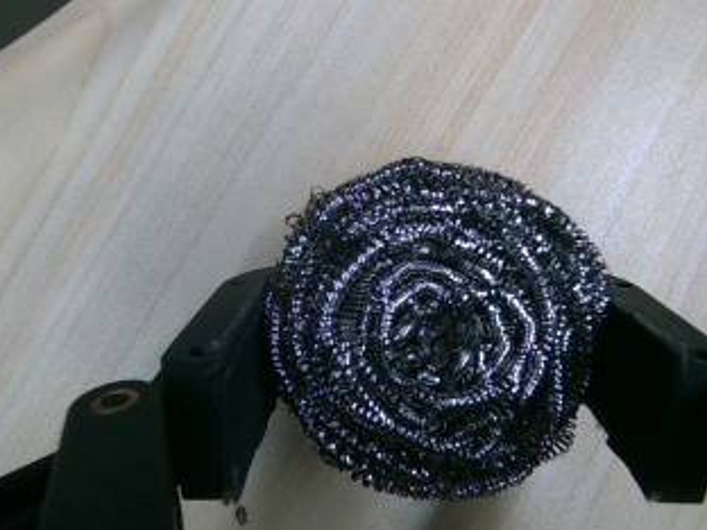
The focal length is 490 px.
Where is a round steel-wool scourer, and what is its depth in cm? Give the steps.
Position in the image: (438, 286)
Edge pixels: (389, 490), (469, 169)
Apparent size = sqrt((469 - 389)^2 + (490 - 169)^2) = 331 px
Physical size ≈ 5.3 cm
Distance = focal length * physical size / apparent size = 490 * 5.3 / 331 = 7.8 cm
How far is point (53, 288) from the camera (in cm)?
11.0
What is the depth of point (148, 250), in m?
0.112
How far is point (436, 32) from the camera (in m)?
0.120
